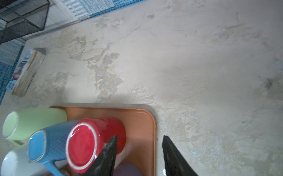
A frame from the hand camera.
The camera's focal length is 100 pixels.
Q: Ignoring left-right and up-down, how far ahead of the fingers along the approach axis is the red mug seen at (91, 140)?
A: about 2.0 in
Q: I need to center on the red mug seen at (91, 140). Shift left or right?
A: left
